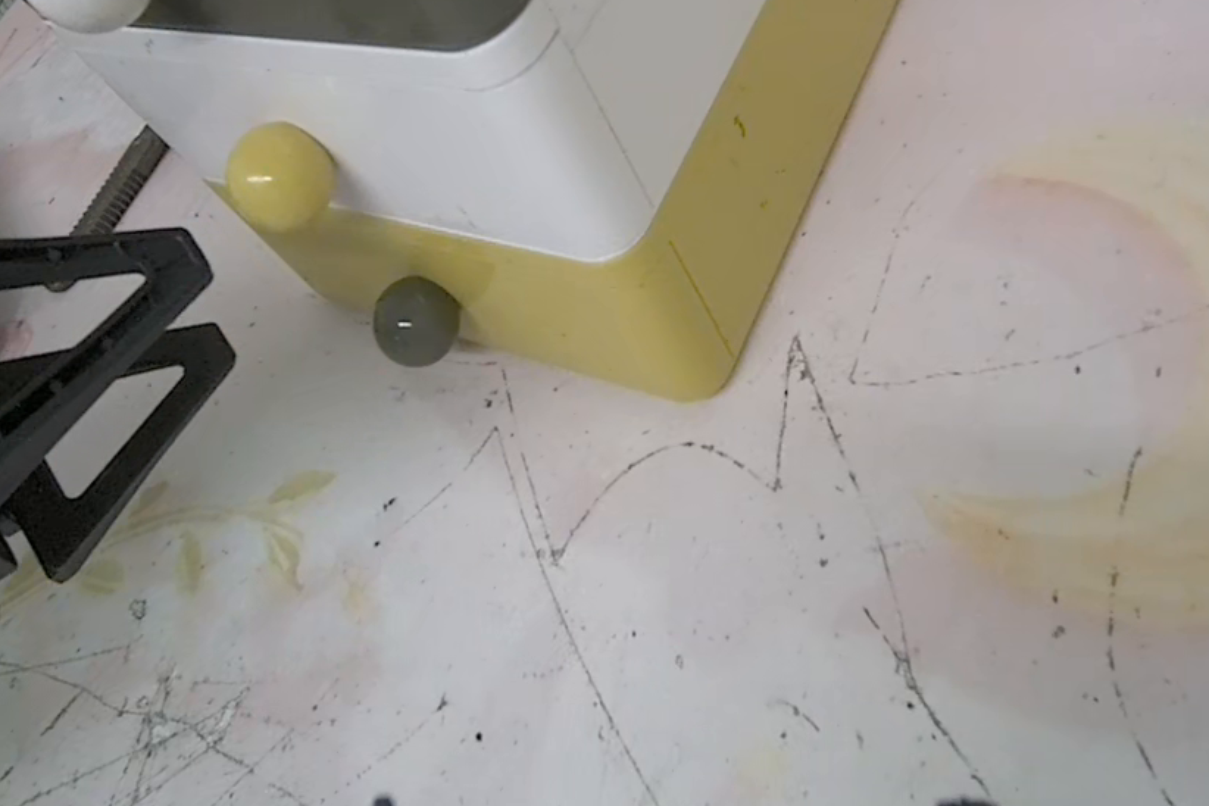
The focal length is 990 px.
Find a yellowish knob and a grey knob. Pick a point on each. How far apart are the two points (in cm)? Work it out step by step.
Yellowish knob: pixel (281, 172), depth ≈ 27.0 cm
Grey knob: pixel (419, 319), depth ≈ 31.9 cm
Difference across the image ≈ 4.7 cm
Depth difference = 31.9 - 27.0 = 4.9 cm
Distance = sqrt(difference across the image^2 + depth difference^2) = sqrt(4.7^2 + 4.9^2) = 6.8 cm
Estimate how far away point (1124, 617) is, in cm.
23.9
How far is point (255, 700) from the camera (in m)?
0.319
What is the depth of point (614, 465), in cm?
31.7
